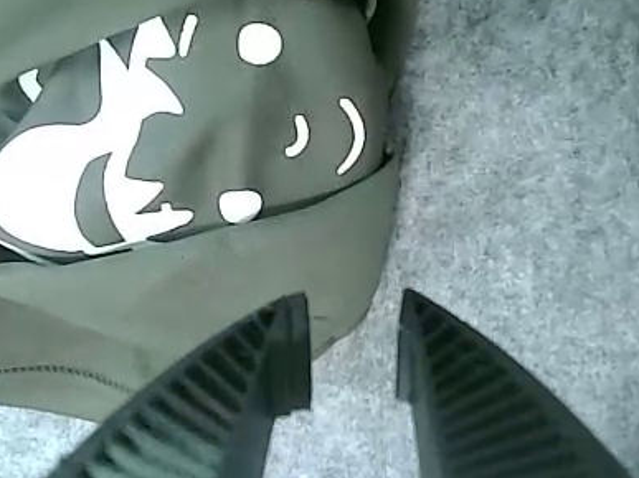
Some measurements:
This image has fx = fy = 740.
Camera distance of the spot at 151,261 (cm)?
19.3 centimeters
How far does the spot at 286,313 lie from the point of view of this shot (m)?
0.128 meters
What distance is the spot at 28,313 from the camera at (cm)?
22.5 centimeters
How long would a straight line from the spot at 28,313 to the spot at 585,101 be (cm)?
17.2 centimeters
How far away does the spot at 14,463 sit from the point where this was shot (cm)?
26.9 centimeters
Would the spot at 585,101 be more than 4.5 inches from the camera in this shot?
yes
